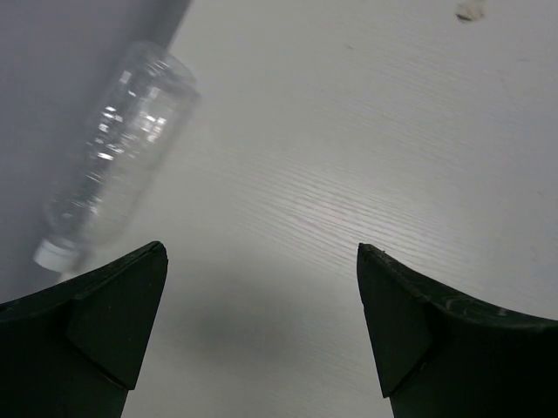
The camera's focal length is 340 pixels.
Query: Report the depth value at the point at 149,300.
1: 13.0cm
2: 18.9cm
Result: 1: 13.0cm
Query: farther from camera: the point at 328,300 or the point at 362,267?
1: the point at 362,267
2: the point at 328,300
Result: 2: the point at 328,300
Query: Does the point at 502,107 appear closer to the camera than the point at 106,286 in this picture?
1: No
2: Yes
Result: 1: No
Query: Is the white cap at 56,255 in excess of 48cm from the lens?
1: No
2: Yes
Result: 1: No
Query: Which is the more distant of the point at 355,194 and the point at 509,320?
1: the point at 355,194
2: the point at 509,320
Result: 1: the point at 355,194
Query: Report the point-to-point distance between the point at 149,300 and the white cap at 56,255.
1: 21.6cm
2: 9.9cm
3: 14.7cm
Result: 1: 21.6cm
